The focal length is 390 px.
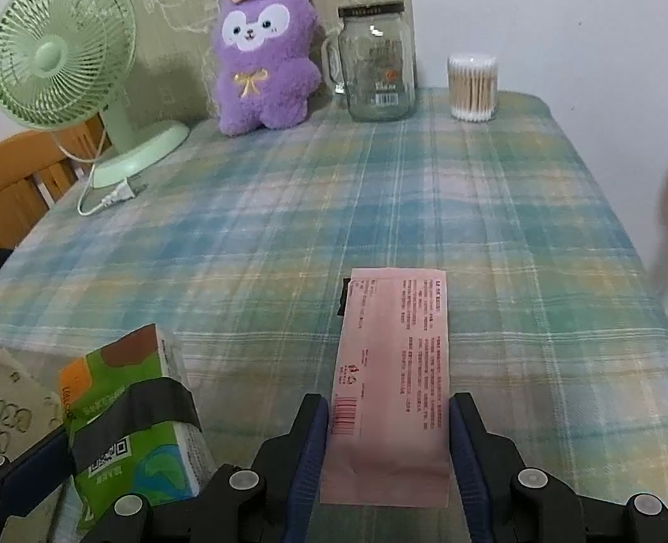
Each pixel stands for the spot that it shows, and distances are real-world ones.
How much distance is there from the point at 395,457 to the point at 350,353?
39 mm

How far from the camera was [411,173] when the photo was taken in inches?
12.71

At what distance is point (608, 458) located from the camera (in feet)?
0.415

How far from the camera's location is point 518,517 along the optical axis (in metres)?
0.061

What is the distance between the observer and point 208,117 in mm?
577

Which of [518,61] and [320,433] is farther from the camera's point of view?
[518,61]

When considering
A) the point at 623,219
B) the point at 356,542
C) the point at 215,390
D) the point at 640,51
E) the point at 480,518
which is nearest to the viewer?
the point at 480,518

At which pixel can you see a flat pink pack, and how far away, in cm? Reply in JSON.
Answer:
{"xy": [393, 377], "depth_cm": 12.1}

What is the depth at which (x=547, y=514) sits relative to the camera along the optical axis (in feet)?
0.182

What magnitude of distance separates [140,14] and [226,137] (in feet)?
0.929

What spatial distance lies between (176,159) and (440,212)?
36.0cm

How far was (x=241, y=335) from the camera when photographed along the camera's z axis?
226 mm

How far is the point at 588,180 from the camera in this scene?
0.281 meters

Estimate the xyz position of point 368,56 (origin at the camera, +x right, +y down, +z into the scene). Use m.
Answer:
(0.030, -0.233, 0.378)

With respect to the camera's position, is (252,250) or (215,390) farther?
(252,250)

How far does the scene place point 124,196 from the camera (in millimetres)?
415

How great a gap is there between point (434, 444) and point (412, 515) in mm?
56

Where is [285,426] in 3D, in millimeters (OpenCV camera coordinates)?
(-25, 73, 176)

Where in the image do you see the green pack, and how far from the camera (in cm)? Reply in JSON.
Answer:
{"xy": [136, 421], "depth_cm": 11.0}
